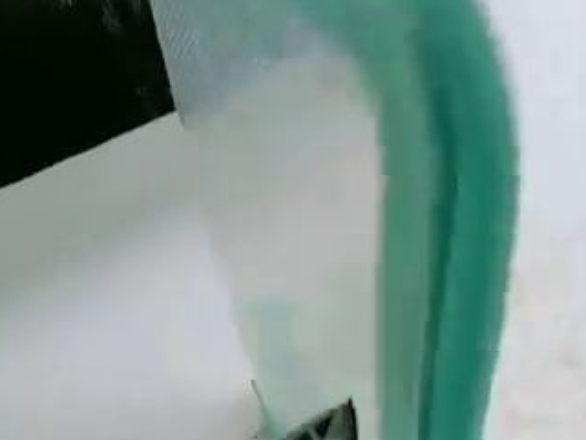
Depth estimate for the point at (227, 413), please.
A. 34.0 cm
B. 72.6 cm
A
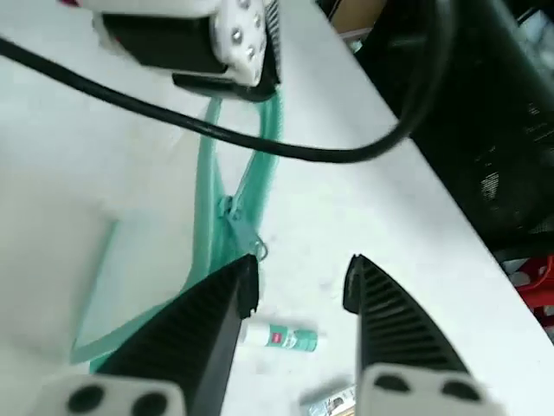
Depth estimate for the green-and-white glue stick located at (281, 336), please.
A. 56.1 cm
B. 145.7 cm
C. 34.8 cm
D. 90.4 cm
C
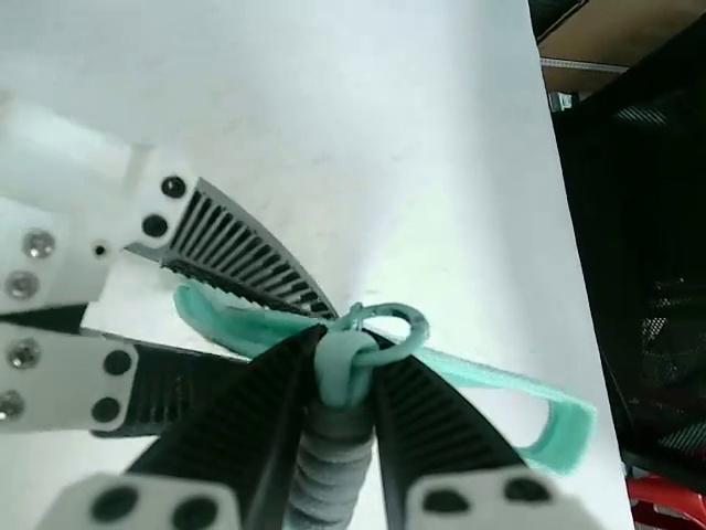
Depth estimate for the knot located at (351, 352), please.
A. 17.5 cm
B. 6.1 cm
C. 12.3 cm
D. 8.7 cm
C
